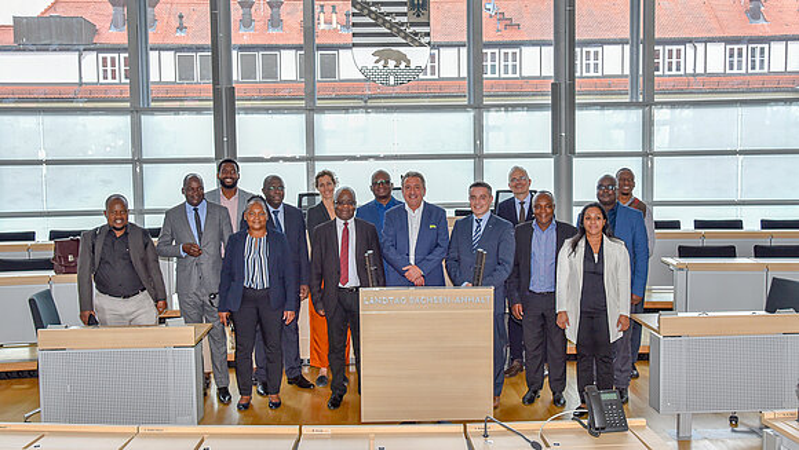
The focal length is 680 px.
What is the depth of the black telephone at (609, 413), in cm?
293.2
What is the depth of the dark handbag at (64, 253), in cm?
694.5
